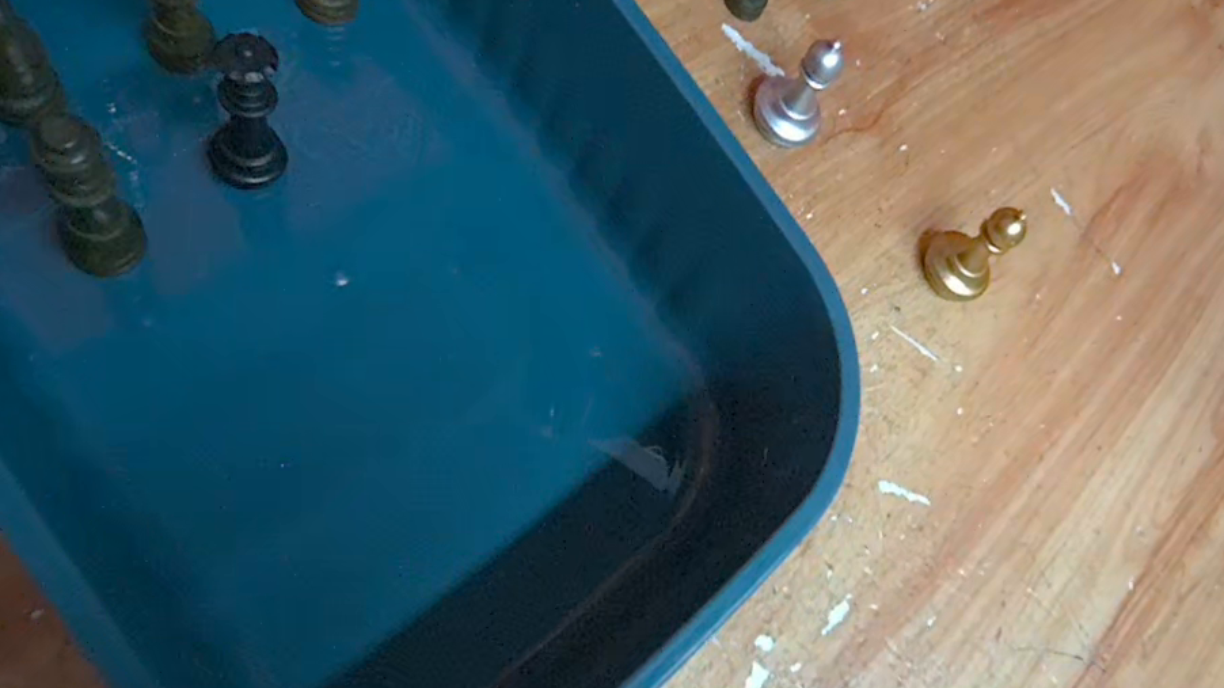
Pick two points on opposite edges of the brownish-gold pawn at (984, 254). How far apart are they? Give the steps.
True size ≈ 3.4 cm
Edges: (925, 274), (1020, 242)
Size in the image = √((1020 - 925)² + (274 - 242)²) = 100 px
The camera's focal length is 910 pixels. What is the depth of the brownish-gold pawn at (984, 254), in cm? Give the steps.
Depth = focal length × true size / size in the image = 910 × 3.4 / 100 = 30.9 cm
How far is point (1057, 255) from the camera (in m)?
0.355
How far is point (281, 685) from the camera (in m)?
0.206
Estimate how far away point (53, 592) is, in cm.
14.5
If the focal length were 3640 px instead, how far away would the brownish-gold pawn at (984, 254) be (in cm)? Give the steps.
Depth = focal length × true size / size in the image = 3640 × 3.4 / 100 = 123.8 cm
